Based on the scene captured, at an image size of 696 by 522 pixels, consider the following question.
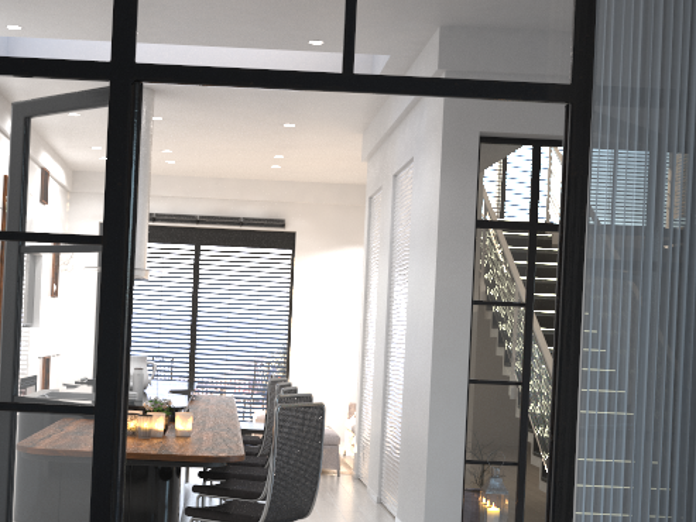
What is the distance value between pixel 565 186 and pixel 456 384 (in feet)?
14.0

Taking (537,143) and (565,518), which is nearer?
(565,518)

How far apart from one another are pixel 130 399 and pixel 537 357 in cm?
369

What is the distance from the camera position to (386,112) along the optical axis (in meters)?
10.6

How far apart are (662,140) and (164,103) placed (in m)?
7.94

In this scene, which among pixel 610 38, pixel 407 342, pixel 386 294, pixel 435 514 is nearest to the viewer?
pixel 610 38

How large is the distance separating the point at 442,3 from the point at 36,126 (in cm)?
128

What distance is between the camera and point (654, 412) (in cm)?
362

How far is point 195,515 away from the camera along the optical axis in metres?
6.17

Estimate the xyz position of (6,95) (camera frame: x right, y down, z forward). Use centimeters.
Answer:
(-103, -50, 373)

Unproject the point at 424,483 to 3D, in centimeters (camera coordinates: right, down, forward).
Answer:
(49, 143, 803)

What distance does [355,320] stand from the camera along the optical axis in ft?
53.8

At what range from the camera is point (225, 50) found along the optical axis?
380 centimetres

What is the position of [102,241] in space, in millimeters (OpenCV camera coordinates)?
(-737, -58, 3722)

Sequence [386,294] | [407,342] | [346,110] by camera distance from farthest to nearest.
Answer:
1. [346,110]
2. [386,294]
3. [407,342]

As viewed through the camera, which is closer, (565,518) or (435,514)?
(565,518)

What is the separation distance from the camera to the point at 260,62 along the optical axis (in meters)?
3.81

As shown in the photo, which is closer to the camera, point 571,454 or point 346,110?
point 571,454

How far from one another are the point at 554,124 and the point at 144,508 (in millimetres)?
3536

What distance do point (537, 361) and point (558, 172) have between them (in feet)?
7.03

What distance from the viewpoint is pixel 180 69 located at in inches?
149

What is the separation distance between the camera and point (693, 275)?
3.62m

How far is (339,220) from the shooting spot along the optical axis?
1644 centimetres
